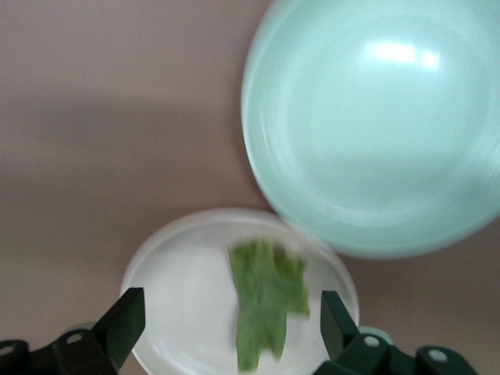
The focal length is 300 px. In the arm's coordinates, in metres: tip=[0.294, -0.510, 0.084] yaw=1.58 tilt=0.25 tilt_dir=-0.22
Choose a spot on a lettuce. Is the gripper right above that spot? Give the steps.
Lettuce: at (267, 300)
Where the gripper would land: (245, 235)
Error right in the image ≈ 0.017 m
Error up in the image ≈ -0.060 m
Image right, in the arm's axes = (cos(yaw), sin(yaw)) = (cos(1.58), sin(1.58)) = (-0.009, 1.000)
Image up, in the arm's axes = (-sin(yaw), cos(yaw)) = (-1.000, -0.009)
Move = error right × image right + error up × image up = 0.017 × (-0.009, 1.000) + (-0.060) × (-1.000, -0.009) = (0.060, 0.018) m
New position = tip + move = (0.294, -0.510) + (0.060, 0.018) = (0.354, -0.492) m
Distance to move = √(0.060² + 0.018²) = 0.063 m
Lined up (within 0.02 m)? 0.063 ≥ 0.02, so no
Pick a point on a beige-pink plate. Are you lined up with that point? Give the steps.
Beige-pink plate: at (180, 313)
Where the gripper would land: (245, 235)
Error right in the image ≈ -0.062 m
Error up in the image ≈ -0.082 m
Image right, in the arm's axes = (cos(yaw), sin(yaw)) = (cos(1.58), sin(1.58)) = (-0.009, 1.000)
Image up, in the arm's axes = (-sin(yaw), cos(yaw)) = (-1.000, -0.009)
Move = error right × image right + error up × image up = -0.062 × (-0.009, 1.000) + (-0.082) × (-1.000, -0.009) = (0.083, -0.061) m
New position = tip + move = (0.294, -0.510) + (0.083, -0.061) = (0.377, -0.571) m
Distance to move = √(0.083² + (-0.061)²) = 0.103 m
Lined up (within 0.02 m)? 0.103 ≥ 0.02, so no
